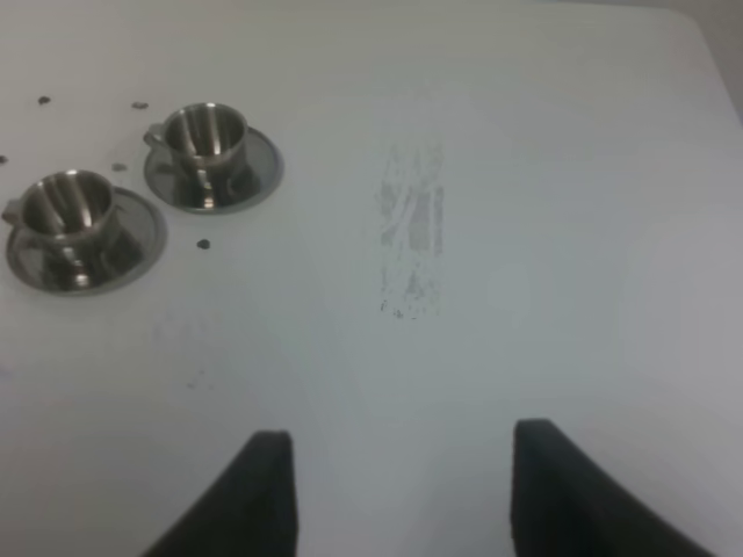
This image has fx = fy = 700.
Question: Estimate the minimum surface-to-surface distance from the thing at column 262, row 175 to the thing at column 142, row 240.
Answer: around 10 millimeters

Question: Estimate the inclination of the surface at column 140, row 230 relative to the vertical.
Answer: around 57°

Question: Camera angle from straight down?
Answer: around 40°

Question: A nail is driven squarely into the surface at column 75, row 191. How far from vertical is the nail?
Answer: around 50°

